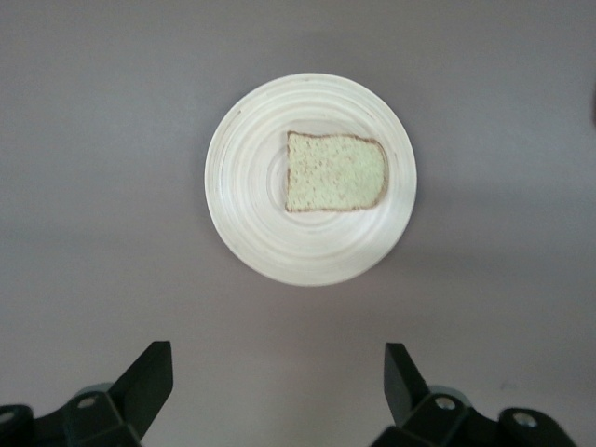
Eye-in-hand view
Q1. Which way in the image, up or down, should the robot move the bread to put it at the plate @ (299, 249)?
A1. down

Q2. Say the gripper slides left. Does it end up farther from the bread? (Y/N)
A2. Y

